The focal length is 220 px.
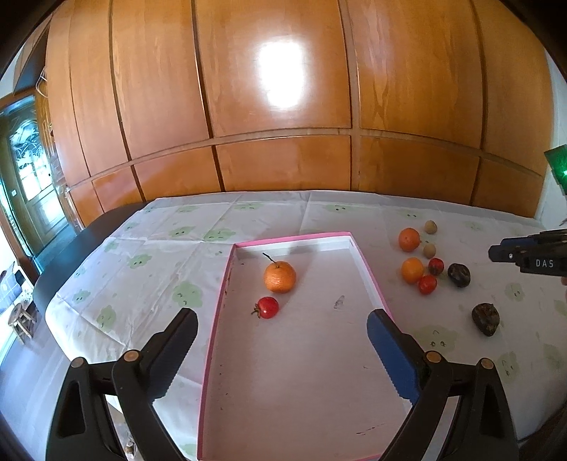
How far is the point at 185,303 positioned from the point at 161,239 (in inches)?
8.64

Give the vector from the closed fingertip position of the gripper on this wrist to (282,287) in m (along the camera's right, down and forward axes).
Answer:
(0.002, 0.014, 0.132)

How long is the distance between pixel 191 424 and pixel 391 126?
635mm

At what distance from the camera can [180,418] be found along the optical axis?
0.152 meters

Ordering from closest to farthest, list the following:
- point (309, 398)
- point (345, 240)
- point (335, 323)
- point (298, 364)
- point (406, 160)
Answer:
point (309, 398) → point (298, 364) → point (335, 323) → point (345, 240) → point (406, 160)

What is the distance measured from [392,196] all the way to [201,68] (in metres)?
0.603

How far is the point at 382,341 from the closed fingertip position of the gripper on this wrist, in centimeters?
6.5

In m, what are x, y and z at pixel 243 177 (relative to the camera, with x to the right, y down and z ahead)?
(-0.104, -0.196, 0.581)

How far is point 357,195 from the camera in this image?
496 mm

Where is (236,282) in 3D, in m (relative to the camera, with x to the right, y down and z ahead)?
(-0.064, 0.050, 0.300)

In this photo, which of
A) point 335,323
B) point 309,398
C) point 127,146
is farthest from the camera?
point 127,146

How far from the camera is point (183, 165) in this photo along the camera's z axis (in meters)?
0.595

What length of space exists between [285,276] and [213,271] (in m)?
0.130

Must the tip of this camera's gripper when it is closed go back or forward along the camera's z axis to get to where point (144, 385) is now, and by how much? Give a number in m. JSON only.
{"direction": "back", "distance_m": 0.077}

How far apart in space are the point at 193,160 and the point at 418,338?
67.3cm

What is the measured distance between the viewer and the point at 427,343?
19.2 cm

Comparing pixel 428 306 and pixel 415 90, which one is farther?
pixel 415 90

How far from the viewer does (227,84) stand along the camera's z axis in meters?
0.425

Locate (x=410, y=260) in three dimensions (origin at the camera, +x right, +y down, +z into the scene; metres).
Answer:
(0.181, 0.019, 0.268)

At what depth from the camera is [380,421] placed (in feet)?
0.437

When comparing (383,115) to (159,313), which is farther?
(383,115)

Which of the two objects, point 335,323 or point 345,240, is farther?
point 345,240

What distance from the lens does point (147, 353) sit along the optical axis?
0.215 ft

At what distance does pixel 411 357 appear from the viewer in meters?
0.064

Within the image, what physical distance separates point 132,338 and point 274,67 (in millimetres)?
599

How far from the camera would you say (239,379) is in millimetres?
187

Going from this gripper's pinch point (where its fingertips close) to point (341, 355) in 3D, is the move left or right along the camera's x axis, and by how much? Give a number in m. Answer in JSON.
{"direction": "right", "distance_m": 0.062}
